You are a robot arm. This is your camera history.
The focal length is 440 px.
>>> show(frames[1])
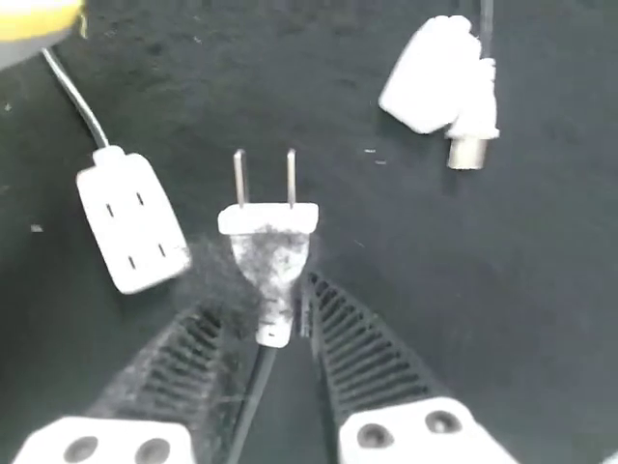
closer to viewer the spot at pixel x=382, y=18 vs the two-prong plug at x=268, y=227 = two-prong plug at x=268, y=227
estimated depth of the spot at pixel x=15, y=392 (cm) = 17.7
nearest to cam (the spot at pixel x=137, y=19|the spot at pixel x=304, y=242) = spot at pixel x=304, y=242
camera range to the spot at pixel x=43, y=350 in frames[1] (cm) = 18.0
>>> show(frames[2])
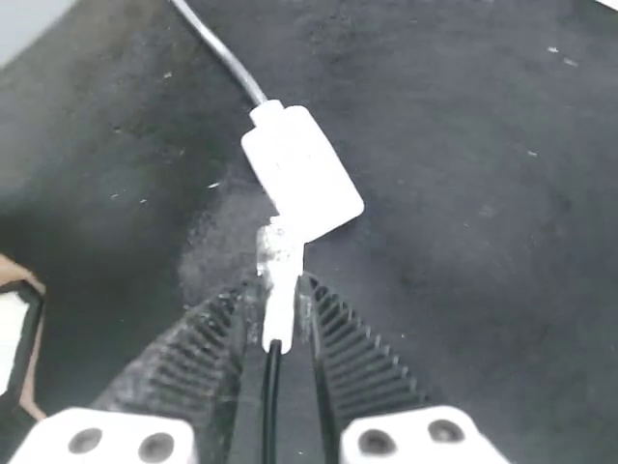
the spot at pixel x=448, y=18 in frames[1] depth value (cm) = 21.4
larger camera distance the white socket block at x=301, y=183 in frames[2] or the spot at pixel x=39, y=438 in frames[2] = white socket block at x=301, y=183 in frames[2]
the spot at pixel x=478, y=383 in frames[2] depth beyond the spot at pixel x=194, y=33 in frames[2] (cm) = 3.1
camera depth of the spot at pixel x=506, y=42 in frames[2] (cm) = 17.9
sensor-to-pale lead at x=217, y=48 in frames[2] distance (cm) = 17.9
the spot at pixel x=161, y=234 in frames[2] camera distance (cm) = 19.7
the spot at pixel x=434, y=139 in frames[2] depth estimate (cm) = 18.7
